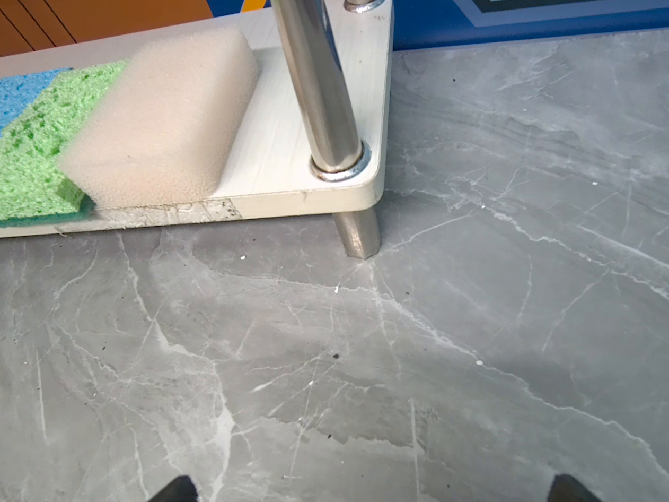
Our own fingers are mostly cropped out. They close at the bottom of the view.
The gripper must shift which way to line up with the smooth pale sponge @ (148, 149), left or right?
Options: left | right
left
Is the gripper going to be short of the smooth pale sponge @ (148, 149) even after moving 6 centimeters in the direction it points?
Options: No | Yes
Yes
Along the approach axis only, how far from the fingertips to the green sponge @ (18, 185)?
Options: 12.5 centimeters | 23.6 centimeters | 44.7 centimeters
12.5 centimeters
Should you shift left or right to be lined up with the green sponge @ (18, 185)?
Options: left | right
left
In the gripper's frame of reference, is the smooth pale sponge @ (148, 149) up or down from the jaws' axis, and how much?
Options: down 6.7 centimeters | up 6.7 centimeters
up 6.7 centimeters
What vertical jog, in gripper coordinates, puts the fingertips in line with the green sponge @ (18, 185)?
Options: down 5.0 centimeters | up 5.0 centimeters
up 5.0 centimeters
